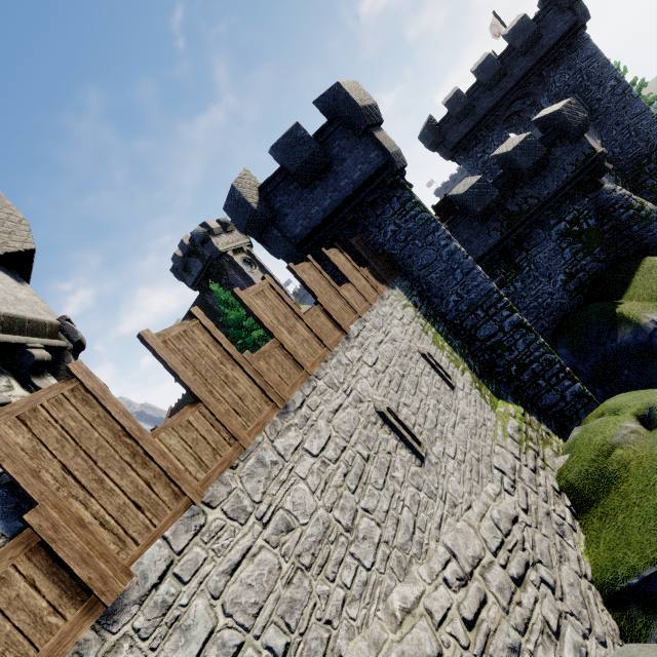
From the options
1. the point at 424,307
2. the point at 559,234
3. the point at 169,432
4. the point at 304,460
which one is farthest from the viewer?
the point at 559,234

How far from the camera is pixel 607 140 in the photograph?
2272 cm

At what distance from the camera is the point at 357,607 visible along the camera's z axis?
14.6 feet

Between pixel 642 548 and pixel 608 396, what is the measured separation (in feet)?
31.8

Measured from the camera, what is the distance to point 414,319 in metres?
11.1

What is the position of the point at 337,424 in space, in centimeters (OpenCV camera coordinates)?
(16, 178, 610)

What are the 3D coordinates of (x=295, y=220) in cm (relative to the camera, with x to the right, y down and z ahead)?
(-127, -412, 1248)

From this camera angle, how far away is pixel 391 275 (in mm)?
11992

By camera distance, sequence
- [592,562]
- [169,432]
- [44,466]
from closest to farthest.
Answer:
1. [44,466]
2. [169,432]
3. [592,562]

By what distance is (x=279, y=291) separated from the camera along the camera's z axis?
7.13 meters

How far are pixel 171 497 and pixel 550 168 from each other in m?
21.2

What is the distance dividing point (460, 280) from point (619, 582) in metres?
9.43

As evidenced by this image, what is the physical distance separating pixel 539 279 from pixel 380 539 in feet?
57.2

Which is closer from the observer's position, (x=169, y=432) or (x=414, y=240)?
(x=169, y=432)

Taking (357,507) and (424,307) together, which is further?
(424,307)

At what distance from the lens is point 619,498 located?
340 inches

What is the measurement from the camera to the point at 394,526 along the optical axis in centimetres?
563

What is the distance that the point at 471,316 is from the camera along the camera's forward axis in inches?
509

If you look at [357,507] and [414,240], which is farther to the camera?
[414,240]

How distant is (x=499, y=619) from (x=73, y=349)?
847 cm

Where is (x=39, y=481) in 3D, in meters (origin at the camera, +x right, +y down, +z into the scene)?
(-2.74, 1.45, 3.11)

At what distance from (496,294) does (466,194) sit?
6.45m

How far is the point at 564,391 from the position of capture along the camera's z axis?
1300 centimetres
